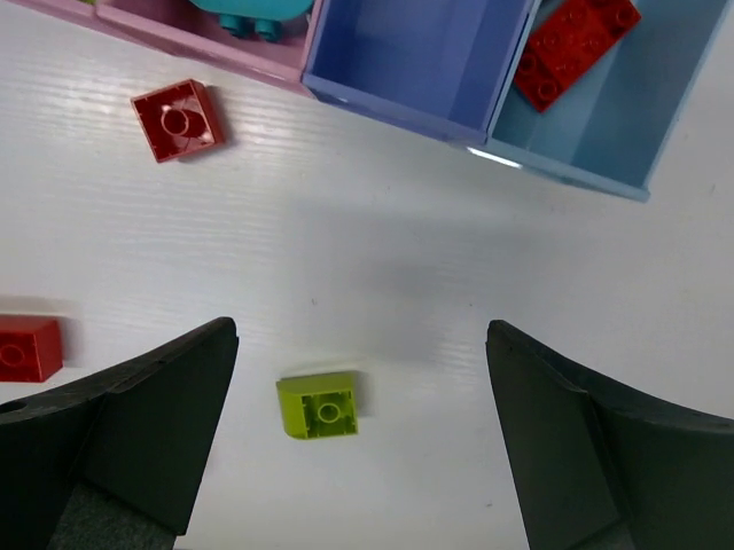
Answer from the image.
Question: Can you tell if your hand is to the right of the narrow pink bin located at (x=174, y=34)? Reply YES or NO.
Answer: YES

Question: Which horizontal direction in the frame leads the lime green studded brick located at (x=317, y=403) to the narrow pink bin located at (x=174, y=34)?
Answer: left

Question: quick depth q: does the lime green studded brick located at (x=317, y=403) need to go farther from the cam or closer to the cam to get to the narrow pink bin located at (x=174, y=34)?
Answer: closer

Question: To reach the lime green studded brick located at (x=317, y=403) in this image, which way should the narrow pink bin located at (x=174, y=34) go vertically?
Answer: down

